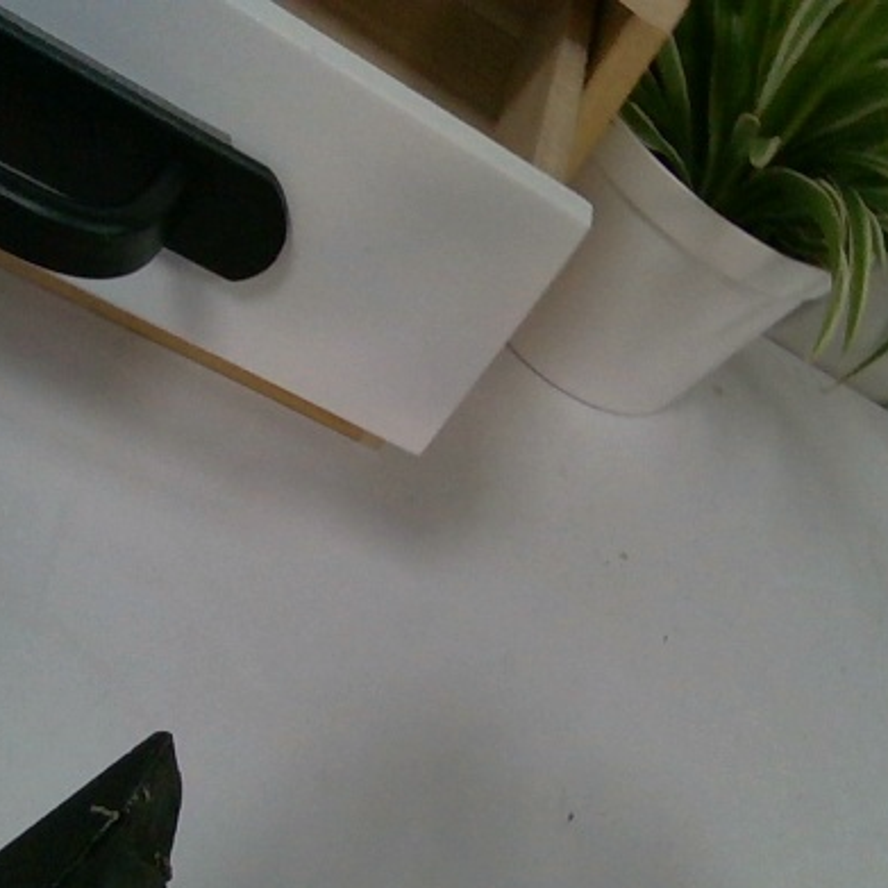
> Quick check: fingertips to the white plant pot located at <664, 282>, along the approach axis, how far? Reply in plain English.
The approach depth from the fingertips to the white plant pot located at <664, 282> is about 341 mm.
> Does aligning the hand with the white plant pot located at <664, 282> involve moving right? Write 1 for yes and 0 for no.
1
